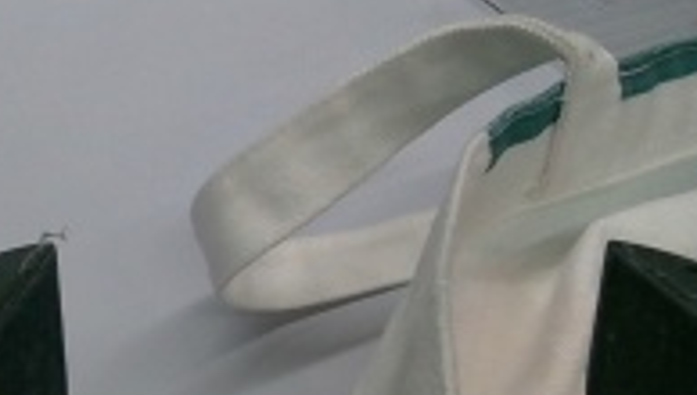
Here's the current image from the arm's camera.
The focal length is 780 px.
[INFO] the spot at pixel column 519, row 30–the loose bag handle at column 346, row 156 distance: 4.7 centimeters
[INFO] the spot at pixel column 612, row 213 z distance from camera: 19.8 centimeters
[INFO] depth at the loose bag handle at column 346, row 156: 18.7 centimeters
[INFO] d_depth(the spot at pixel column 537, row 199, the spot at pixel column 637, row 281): 8.8 centimeters
